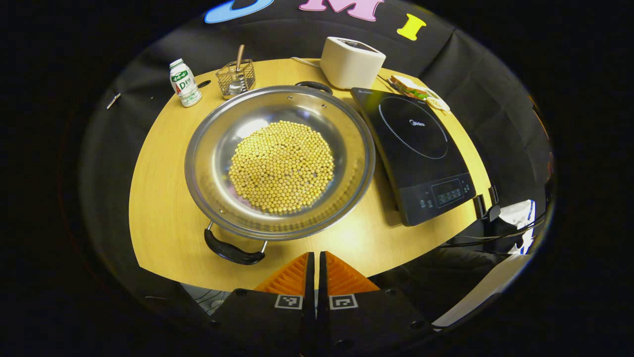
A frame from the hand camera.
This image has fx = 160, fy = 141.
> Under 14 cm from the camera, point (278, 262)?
no
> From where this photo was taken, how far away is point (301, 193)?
23.6 cm
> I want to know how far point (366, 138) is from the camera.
21.9 cm
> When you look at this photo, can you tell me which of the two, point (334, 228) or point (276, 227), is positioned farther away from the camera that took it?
point (334, 228)
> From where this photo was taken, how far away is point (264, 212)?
21.4 cm
